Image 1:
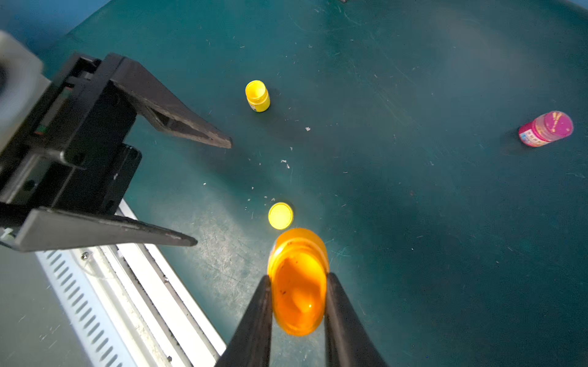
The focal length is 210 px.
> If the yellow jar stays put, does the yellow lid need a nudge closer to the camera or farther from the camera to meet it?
Closer.
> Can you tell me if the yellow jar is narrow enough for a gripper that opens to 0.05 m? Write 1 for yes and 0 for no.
1
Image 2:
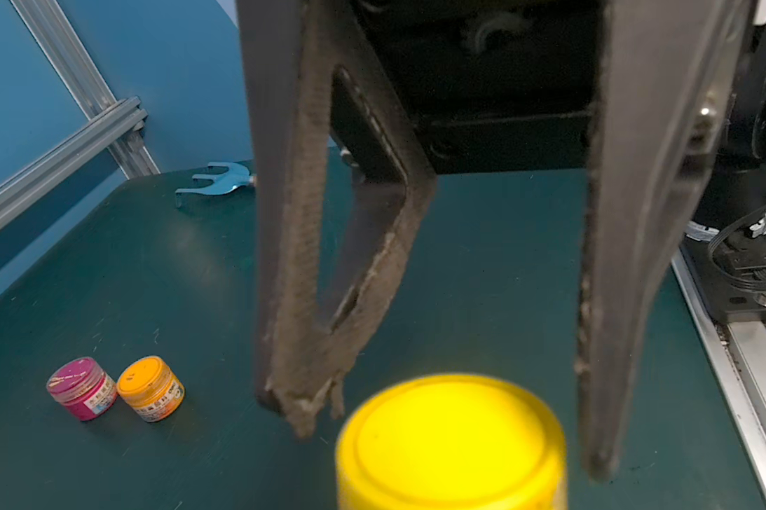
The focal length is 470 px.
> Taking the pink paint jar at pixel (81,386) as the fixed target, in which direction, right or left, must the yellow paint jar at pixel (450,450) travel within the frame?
Left.
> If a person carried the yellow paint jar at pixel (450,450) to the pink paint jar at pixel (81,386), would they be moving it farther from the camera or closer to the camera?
Farther.
